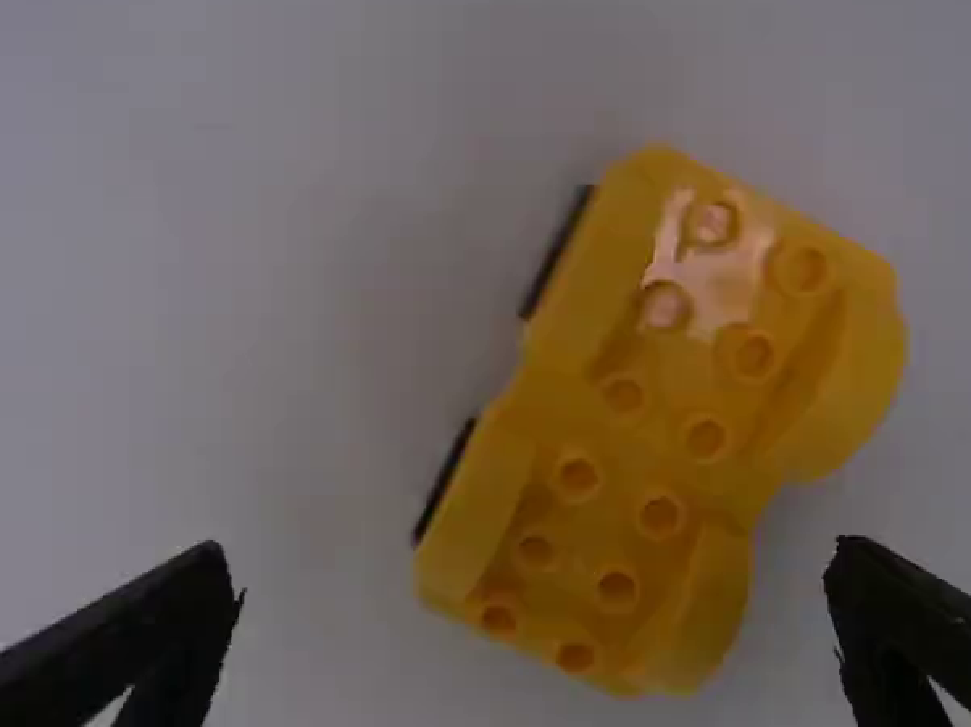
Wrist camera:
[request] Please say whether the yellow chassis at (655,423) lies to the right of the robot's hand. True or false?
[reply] true
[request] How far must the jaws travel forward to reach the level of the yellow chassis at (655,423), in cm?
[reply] 2.0
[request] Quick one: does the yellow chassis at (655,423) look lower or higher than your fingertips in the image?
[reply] higher
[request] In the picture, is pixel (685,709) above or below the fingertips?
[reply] below
